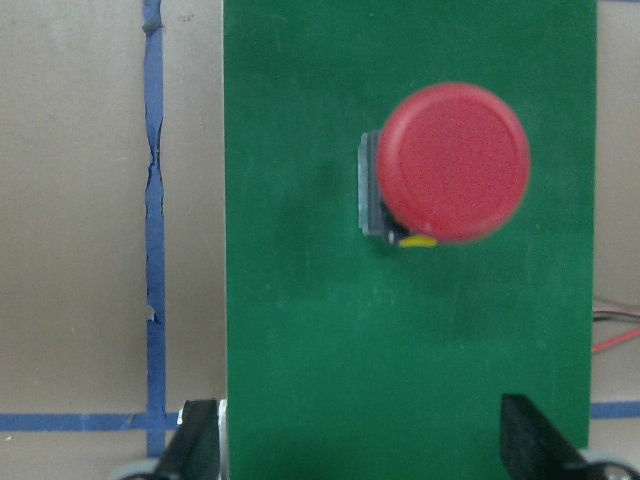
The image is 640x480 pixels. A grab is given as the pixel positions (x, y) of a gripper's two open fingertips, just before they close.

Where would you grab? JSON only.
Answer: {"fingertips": [[392, 81], [464, 262]]}

